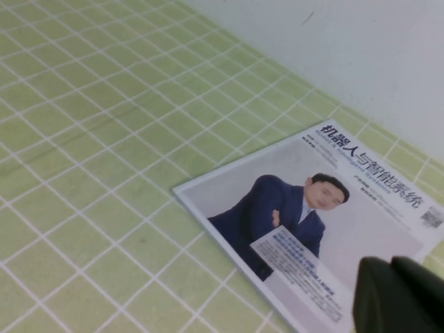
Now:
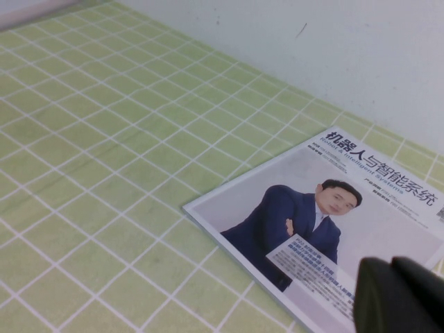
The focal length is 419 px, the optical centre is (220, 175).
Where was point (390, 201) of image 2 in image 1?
[376, 200]
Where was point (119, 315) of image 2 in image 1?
[102, 292]
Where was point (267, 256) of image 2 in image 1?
[251, 245]
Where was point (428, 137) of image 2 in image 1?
[421, 139]
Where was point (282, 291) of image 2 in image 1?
[263, 280]
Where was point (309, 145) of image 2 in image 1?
[303, 136]
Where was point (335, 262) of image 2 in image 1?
[317, 256]
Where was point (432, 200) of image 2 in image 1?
[418, 202]
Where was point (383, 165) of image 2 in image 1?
[374, 163]
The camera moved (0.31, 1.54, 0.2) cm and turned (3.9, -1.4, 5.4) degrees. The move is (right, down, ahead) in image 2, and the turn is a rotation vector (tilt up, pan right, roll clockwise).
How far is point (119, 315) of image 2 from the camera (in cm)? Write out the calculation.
In image 1: (102, 292)
Lens distortion: small
Corrected for the turn = (102, 292) rotated by (-3.9, 1.4, -5.4) degrees = (123, 333)
Disparity in y = 333 − 315 = 18 px
Pixels from centre = 333 − 175 = 158 px
Depth = (focal length × move down − pixels from centre × move ahead) / disparity = (419 × 1.54 − 158 × 0.2) / 18 = (645.26 − 31.6) / 18 = 613.66 / 18 = 34.1 cm
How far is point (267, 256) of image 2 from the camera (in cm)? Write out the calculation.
In image 1: (251, 245)
Lens distortion: small
Corrected for the turn = (251, 245) rotated by (-3.9, 1.4, -5.4) degrees = (270, 271)
Disparity in y = 271 − 256 = 15 px
Pixels from centre = 271 − 175 = 96 px
Depth = (focal length × move down − pixels from centre × move ahead) / disparity = (419 × 1.54 − 96 × 0.2) / 15 = (645.26 − 19.2) / 15 = 626.06 / 15 = 41.7 cm
